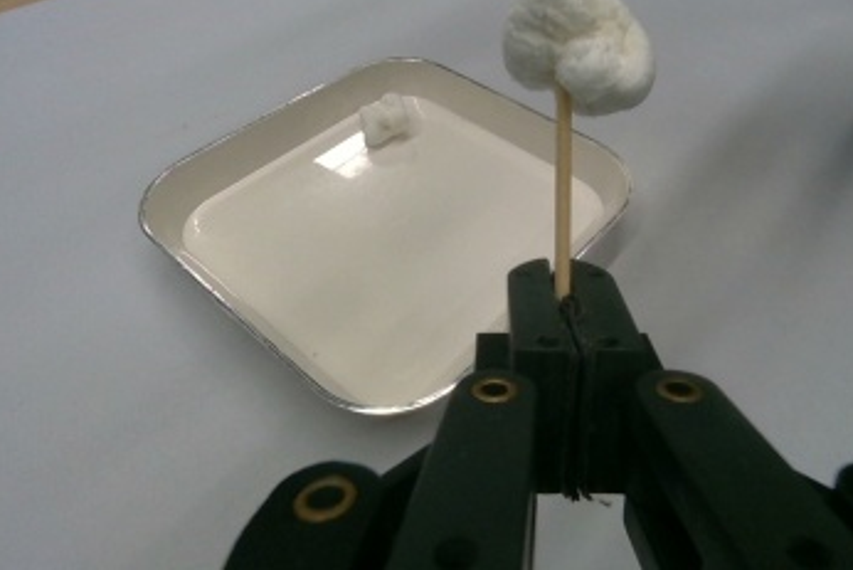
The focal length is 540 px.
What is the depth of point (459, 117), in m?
0.263
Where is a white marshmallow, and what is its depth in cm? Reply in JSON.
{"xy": [383, 117], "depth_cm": 24.1}
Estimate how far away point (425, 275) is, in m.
0.203
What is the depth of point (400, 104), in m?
0.243
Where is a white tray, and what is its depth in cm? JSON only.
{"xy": [353, 245], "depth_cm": 21.1}
